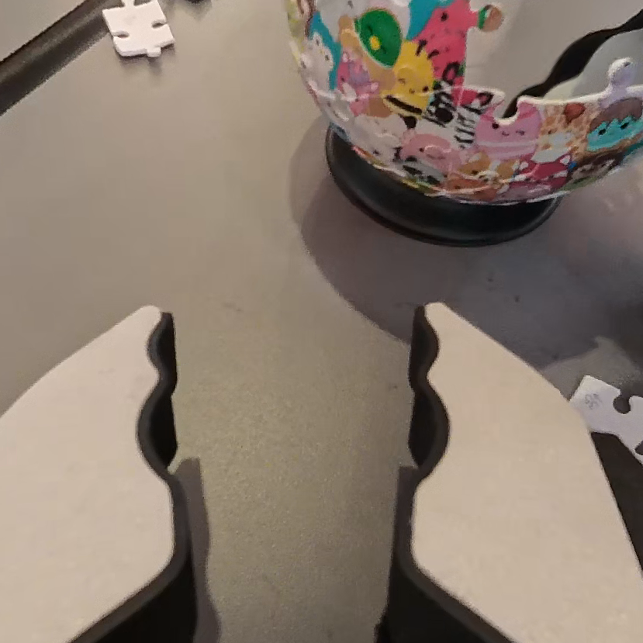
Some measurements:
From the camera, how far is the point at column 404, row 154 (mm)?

173 millimeters

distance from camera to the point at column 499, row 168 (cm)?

16.7 centimeters

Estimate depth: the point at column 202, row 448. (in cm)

17.4 centimeters

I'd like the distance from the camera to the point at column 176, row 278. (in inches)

8.1 inches

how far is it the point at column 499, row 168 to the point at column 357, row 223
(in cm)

6.7 centimeters

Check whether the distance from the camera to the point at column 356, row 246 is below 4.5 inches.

no

